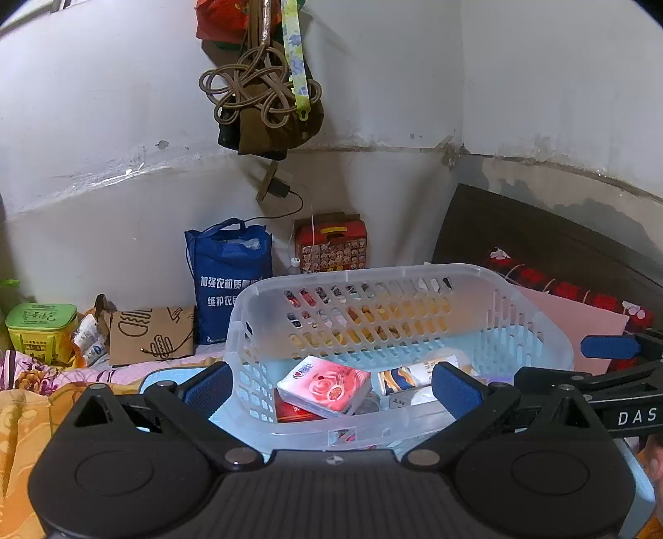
Q: How far away does point (553, 256) sit from the point where this was shot (cm)? Answer in a sentence.
A: Point (553, 256) sits about 84.2 cm away.
Q: Now find how far point (353, 411) is from point (530, 124). In cm, please. Tell me briefly.
A: approx 118.8 cm
Q: Which one is farther, camera-wise: point (344, 339) or point (97, 265)? Answer in a sentence.
A: The more distant is point (97, 265).
Q: Please report the distance between the lens and point (353, 411). In cm, please. Tell me briefly.
A: Maybe 24.8 cm.
Q: farther from camera: point (310, 98) than point (530, 124)?
A: nope
Q: Please estimate how far point (344, 339) lies from point (97, 265). In cm, please. Answer in a sentence.
A: I get 89.9 cm.
Q: Point (201, 249) is how far from the camera (cm)? Tell me briefly.
A: Looks like 83.4 cm.
Q: Based on this photo, what's the distance between point (310, 98) and point (553, 256) (cm)? Tell me briefly.
A: ~89.1 cm
